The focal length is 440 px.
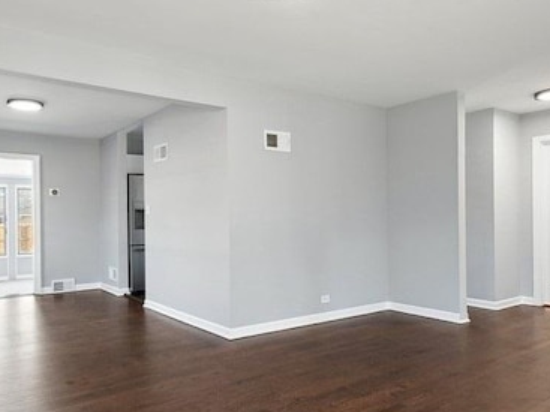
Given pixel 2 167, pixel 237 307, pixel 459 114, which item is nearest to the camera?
pixel 237 307

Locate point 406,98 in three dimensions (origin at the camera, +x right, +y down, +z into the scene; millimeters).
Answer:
(1478, -1246, 5479)

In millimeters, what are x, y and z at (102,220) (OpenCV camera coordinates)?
(-2904, 251, 7023)

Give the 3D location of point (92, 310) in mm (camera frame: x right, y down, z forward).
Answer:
(-2342, 1347, 5298)

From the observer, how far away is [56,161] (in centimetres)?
656

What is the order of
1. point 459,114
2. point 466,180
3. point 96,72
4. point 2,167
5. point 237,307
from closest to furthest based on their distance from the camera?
1. point 96,72
2. point 237,307
3. point 459,114
4. point 466,180
5. point 2,167

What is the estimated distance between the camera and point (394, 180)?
19.1 feet

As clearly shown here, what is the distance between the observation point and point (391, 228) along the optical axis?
585 centimetres

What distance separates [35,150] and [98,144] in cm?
104

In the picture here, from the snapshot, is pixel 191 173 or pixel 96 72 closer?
pixel 96 72

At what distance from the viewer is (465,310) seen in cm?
525

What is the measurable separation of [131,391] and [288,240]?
2.42 metres

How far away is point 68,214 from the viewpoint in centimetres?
669

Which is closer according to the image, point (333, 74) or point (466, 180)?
point (333, 74)

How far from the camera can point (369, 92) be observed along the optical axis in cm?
515

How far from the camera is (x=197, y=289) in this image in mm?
4694

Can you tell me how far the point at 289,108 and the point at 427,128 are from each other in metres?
1.69

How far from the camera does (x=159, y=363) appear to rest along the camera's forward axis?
11.4 ft

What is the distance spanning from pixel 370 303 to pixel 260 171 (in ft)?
7.57

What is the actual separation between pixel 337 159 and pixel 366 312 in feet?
6.19

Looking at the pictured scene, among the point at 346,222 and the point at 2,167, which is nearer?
the point at 346,222

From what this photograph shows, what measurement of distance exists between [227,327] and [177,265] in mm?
1069

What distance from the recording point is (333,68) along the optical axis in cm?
426
